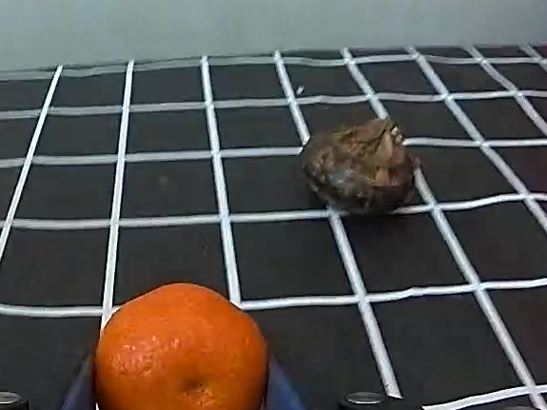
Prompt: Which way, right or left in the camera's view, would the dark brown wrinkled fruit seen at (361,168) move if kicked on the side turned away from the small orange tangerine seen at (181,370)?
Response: left

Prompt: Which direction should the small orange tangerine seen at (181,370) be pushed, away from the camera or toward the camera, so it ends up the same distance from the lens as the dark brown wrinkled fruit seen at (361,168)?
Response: away from the camera

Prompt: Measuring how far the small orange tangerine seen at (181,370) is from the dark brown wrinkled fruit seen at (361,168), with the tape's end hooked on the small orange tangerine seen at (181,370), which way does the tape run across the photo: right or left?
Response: right

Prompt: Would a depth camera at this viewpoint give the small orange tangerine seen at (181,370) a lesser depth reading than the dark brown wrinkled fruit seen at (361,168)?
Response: yes

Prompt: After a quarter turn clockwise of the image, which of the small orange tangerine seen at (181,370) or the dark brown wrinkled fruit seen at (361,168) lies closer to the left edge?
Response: the small orange tangerine

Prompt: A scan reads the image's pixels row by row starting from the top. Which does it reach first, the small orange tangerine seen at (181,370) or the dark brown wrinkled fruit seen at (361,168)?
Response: the dark brown wrinkled fruit

